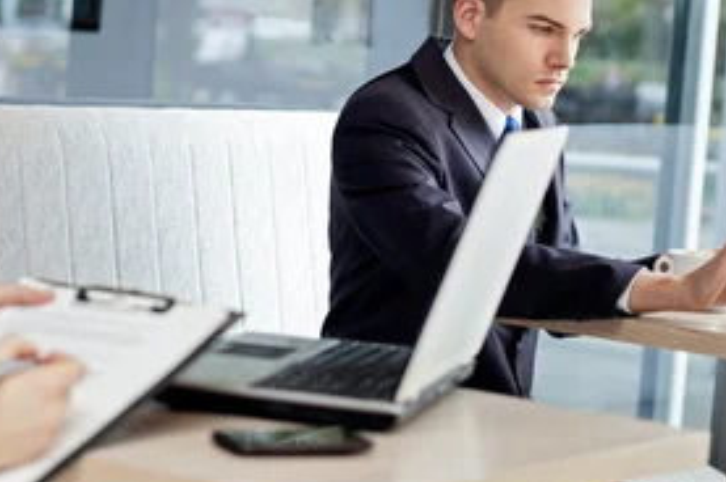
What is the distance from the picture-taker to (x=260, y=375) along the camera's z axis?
6.05 feet

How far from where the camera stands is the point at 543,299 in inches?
103

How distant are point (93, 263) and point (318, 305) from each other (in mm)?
601

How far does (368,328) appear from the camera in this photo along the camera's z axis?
274cm

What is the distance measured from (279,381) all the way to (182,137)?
164 cm

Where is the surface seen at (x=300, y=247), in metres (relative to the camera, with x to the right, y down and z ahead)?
(-0.11, 0.01, 3.65)

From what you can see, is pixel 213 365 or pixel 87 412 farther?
pixel 213 365

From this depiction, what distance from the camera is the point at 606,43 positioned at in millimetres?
4397

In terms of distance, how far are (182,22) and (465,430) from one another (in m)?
2.30

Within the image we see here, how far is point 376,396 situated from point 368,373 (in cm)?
13

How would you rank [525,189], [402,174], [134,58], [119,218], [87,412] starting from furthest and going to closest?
[134,58], [119,218], [402,174], [525,189], [87,412]

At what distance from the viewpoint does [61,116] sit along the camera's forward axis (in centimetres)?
323

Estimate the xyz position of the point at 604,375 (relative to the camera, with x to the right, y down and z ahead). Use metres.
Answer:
(0.53, 0.30, 4.46)

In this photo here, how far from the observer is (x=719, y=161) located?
4.22 meters

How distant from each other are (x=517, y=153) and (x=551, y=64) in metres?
1.16

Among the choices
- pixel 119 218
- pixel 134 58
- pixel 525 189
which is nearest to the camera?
pixel 525 189

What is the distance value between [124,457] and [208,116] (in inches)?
79.6

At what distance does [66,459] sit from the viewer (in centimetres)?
149

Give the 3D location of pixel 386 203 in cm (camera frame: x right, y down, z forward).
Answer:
(3, -5, 263)

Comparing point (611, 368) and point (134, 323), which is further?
point (611, 368)

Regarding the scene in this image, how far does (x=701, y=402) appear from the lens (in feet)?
14.1

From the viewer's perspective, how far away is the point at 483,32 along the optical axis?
2.91 meters

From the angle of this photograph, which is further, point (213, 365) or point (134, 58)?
point (134, 58)
